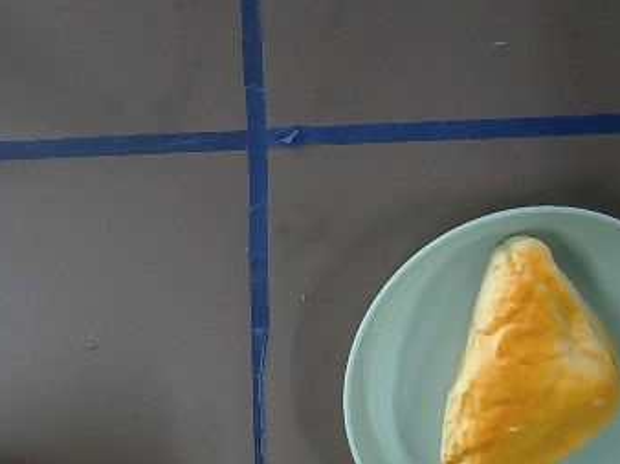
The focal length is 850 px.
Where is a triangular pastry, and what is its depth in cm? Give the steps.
Location: (540, 386)
Opposite edges: (447, 408), (592, 311)
Span in the image = sqrt((592 - 447)^2 + (408 - 311)^2) = 174 px
Real span: about 8.7 cm
Distance from the camera = focal length * real span / span in the image = 850 * 8.7 / 174 = 42.5 cm
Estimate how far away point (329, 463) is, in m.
0.48
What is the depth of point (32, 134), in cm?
44.5
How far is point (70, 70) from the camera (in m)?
0.44
